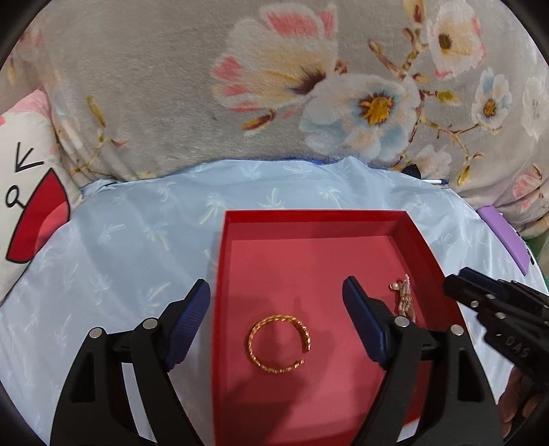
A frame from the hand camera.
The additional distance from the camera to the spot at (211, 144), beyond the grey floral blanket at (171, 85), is 10 centimeters.
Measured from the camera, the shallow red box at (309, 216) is 25 centimeters away.
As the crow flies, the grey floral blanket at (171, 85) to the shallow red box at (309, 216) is 27 centimeters.
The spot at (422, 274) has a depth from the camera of 21 centimeters.
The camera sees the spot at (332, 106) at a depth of 29 centimeters.
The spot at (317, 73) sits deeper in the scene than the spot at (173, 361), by 18 centimeters.
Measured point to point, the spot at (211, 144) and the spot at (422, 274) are 38 centimeters apart.
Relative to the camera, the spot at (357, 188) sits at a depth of 32 centimeters.
